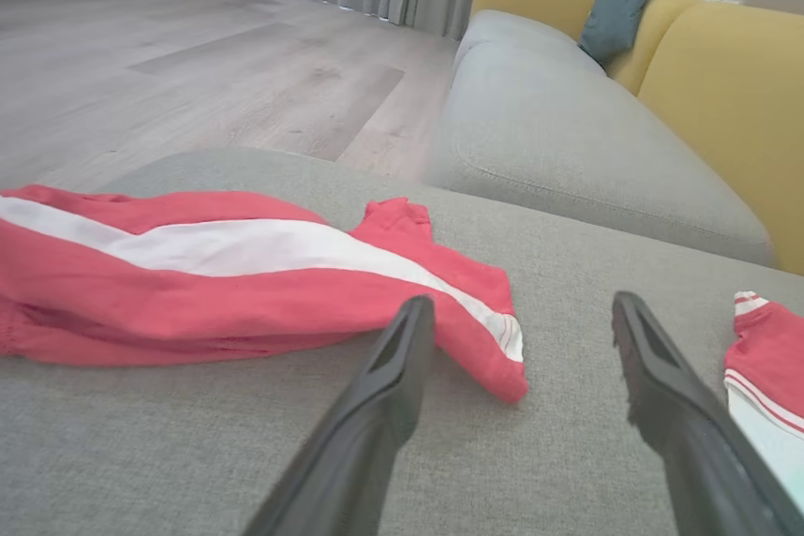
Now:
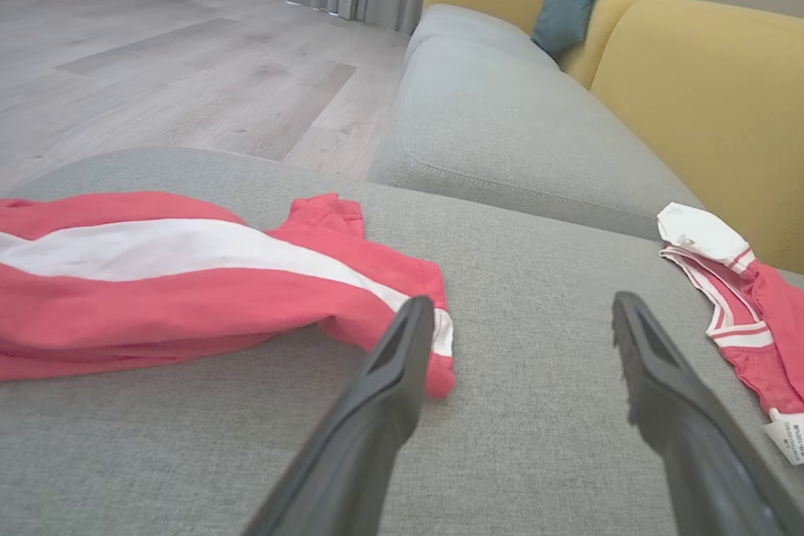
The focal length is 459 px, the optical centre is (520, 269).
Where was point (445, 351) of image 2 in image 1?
[516, 357]
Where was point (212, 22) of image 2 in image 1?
[270, 26]
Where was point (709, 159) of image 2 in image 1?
[763, 170]
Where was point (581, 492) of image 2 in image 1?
[652, 505]
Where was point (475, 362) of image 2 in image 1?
[543, 368]
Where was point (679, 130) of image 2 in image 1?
[732, 140]
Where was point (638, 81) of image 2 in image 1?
[689, 88]
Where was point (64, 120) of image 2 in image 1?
[135, 118]
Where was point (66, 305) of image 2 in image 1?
[171, 298]
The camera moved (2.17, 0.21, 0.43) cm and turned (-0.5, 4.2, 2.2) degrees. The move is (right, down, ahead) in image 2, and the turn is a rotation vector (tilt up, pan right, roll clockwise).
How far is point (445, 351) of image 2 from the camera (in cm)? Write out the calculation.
In image 1: (516, 357)
Lens distortion: small
Corrected for the turn = (516, 357) rotated by (0.5, -4.2, -2.2) degrees = (486, 354)
Shift in x = 486 - 445 = 41 px
Pixels from centre = 486 - 520 = -34 px
Depth = (focal length · move right - pixels from centre · move ahead) / shift = (459 · 2.17 - (-34) · 0.43) / 41 = (996.03 - (-14.62)) / 41 = 1010.65 / 41 = 24.6 cm
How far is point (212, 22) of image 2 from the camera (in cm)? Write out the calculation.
In image 1: (270, 26)
Lens distortion: too large to triangulate
Depth by eye ≈ 209.3 cm
